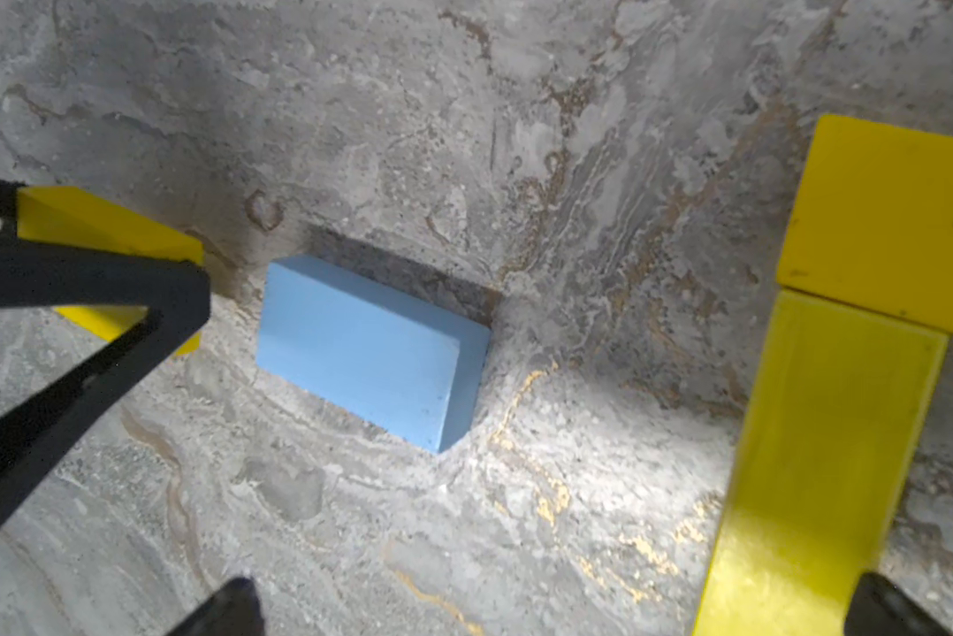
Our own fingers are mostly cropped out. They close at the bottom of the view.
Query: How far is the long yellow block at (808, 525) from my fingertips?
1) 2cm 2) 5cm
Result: 2)
